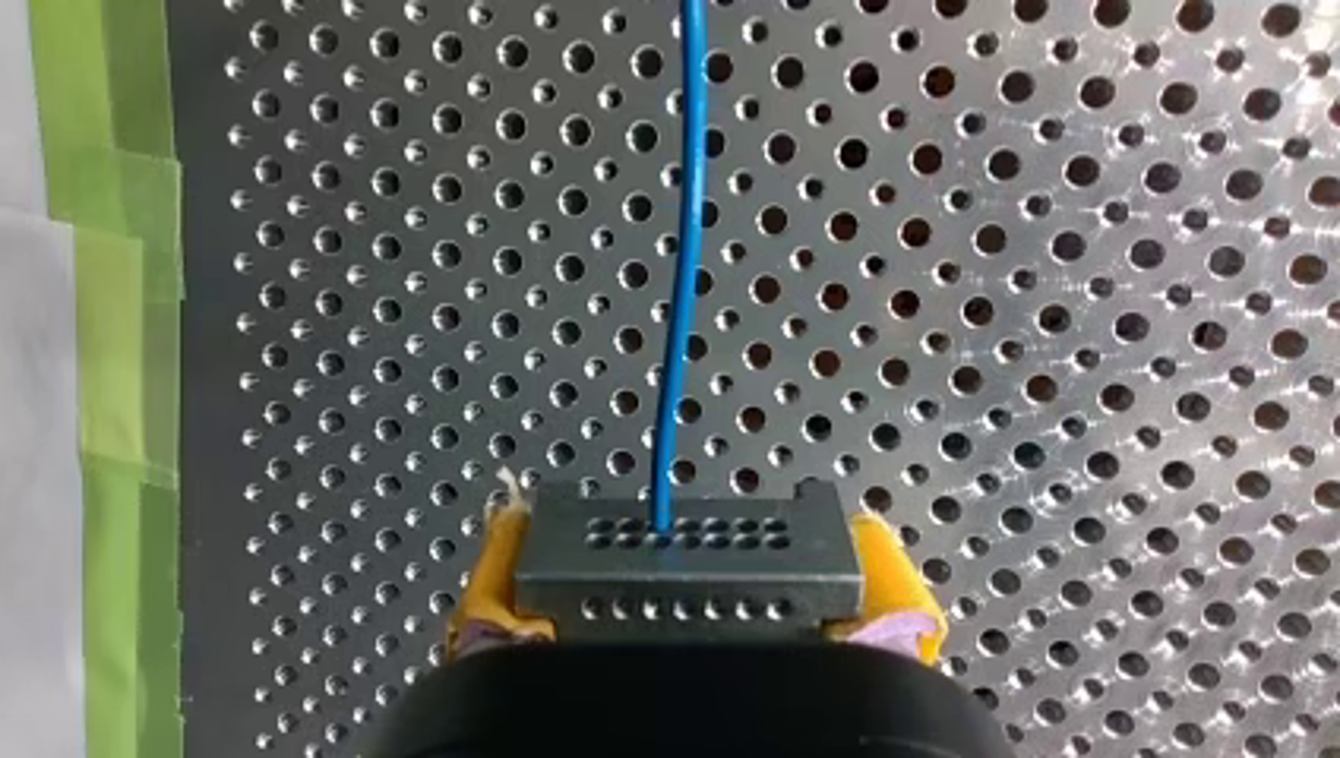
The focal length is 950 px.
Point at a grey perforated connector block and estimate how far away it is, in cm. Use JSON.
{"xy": [747, 576], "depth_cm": 10.4}
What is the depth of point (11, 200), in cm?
32.7
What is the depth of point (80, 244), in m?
0.325
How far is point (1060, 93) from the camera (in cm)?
25.2
